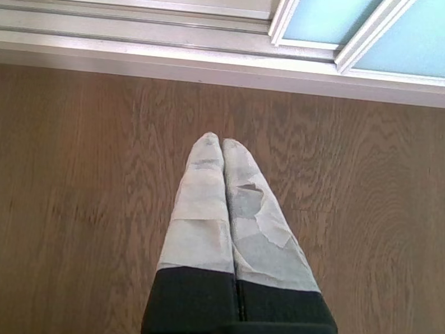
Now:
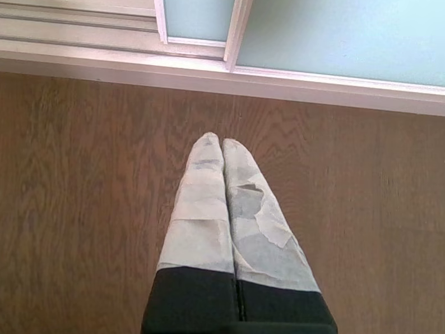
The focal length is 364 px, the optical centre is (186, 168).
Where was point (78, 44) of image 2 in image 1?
[187, 45]
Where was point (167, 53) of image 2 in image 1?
[276, 54]
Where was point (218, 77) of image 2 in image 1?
[326, 79]
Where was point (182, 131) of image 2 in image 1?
[285, 132]
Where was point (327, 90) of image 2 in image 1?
[434, 92]
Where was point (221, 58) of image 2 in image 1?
[332, 60]
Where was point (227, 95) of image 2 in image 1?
[327, 97]
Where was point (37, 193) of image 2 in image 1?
[143, 195]
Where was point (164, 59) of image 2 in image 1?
[270, 61]
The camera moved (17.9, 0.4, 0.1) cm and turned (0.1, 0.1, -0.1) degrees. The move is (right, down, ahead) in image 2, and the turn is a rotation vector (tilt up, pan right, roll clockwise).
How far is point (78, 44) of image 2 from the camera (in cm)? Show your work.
Match in image 1: (187, 45)
Lens distortion: small
With the camera's turn undone = (187, 45) rotated by (-0.1, -0.1, 0.1) degrees = (187, 46)
Parallax in x = 187 - 78 = 109 px
Pixels from centre = 187 - 186 = 1 px
Depth = (focal length * move right - pixels from centre * move ahead) / parallax = (364 * 17.9 - 1 * 0.1) / 109 = (6515.6 - 0.1) / 109 = 6515.5 / 109 = 59.8 cm
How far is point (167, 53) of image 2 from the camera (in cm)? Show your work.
Match in image 1: (276, 54)
Lens distortion: small
With the camera's turn undone = (276, 54) rotated by (-0.1, -0.1, 0.1) degrees = (275, 55)
Parallax in x = 275 - 167 = 108 px
Pixels from centre = 275 - 186 = 89 px
Depth = (focal length * move right - pixels from centre * move ahead) / parallax = (364 * 17.9 - 89 * 0.1) / 108 = (6515.6 - 8.9) / 108 = 6506.7 / 108 = 60.2 cm
